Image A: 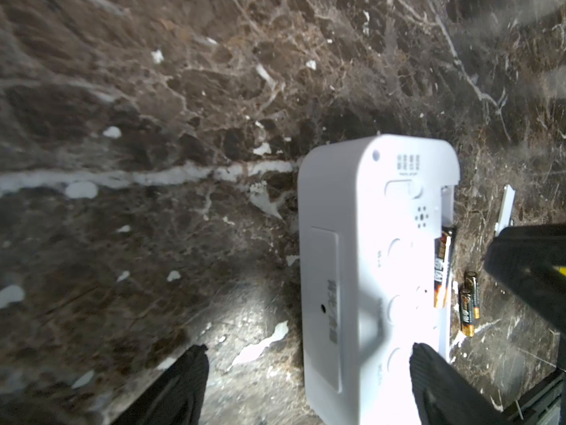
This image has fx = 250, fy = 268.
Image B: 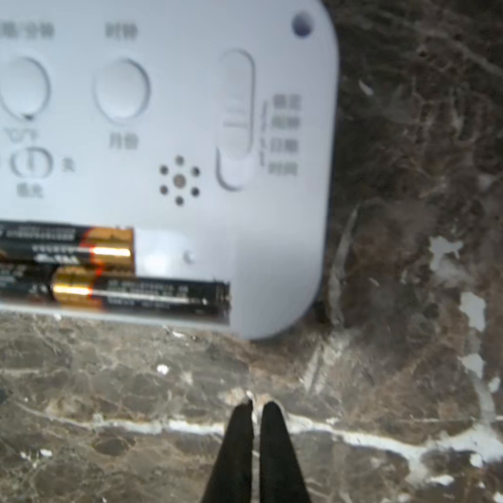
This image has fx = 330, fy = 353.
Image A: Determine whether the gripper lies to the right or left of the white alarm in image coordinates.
Left
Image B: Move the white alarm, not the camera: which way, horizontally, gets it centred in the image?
Right
